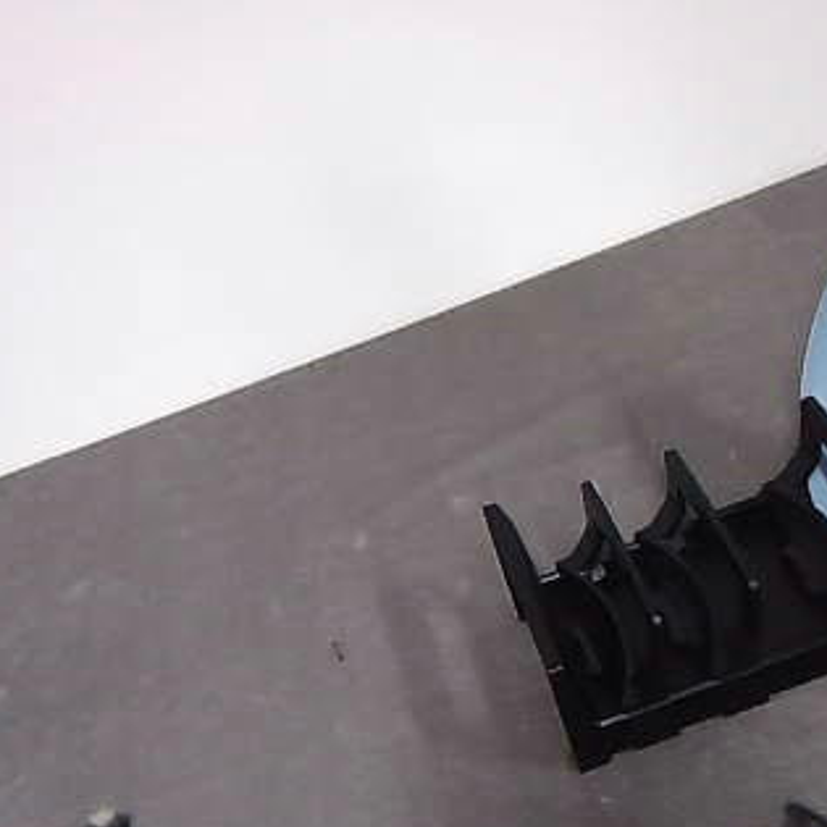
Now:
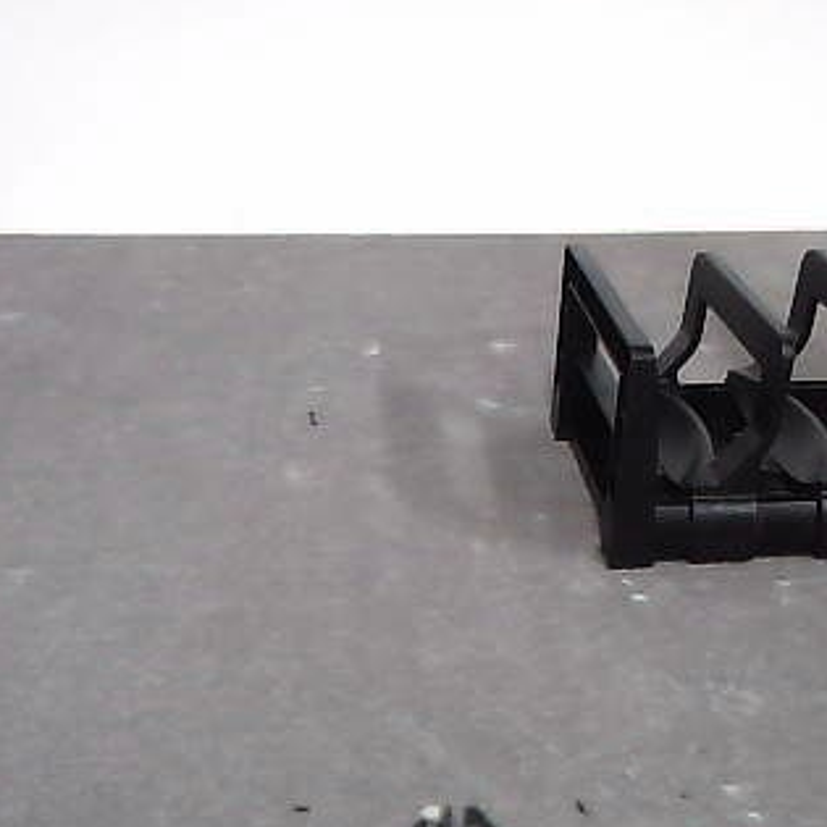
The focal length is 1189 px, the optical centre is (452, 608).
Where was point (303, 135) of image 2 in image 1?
[237, 304]
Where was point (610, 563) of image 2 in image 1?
[580, 766]
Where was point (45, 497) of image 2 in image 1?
[182, 811]
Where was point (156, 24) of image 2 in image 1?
[88, 272]
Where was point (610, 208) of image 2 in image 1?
[514, 261]
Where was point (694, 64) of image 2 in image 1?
[548, 129]
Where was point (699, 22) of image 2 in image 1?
[541, 96]
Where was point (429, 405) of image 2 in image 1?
[419, 605]
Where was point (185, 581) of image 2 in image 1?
out of view
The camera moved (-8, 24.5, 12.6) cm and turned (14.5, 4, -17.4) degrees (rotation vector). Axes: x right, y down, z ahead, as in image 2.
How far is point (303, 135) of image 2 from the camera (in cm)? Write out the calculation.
Match in image 1: (237, 304)
Lens distortion: small
With the camera's turn undone = (237, 304) rotated by (-14.5, -4, 17.4) degrees = (215, 544)
Parallax in y = 544 - 135 = 409 px
Pixels from centre = 544 - 608 = -64 px
Depth = (focal length * move down - pixels from centre * move ahead) / parallax = (1189 * 24.5 - (-64) * 12.6) / 409 = (29130.5 - (-806.4)) / 409 = 29936.9 / 409 = 73.2 cm
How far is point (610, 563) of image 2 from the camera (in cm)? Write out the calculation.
Match in image 1: (580, 766)
Lens distortion: small
With the camera's turn undone = (580, 766) rotated by (-14.5, -4, 17.4) degrees = (399, 1106)
Parallax in y = 1106 - 563 = 543 px
Pixels from centre = 1106 - 608 = 498 px
Depth = (focal length * move down - pixels from centre * move ahead) / parallax = (1189 * 24.5 - 498 * 12.6) / 543 = (29130.5 - 6274.8) / 543 = 22855.7 / 543 = 42.1 cm
